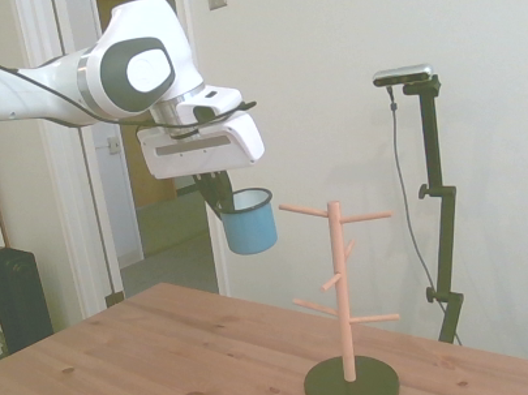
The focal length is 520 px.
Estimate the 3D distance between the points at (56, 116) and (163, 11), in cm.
19.7
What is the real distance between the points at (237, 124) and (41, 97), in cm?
25.6
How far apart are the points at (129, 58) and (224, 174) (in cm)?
24.1
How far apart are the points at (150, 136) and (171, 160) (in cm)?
4.8
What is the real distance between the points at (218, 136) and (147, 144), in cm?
12.9
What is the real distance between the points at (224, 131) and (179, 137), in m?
0.07
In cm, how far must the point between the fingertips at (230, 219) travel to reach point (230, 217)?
1.7
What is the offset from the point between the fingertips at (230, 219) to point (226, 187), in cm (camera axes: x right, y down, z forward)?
-0.5, -5.0, -3.6
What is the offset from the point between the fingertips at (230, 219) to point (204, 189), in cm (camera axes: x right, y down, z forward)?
-4.0, -4.6, -2.7
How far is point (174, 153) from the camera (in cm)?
78.1
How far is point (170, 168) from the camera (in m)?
0.80
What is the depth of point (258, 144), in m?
0.73
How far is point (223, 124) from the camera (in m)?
0.70
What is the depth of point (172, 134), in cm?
75.2
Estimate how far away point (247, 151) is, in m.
0.72
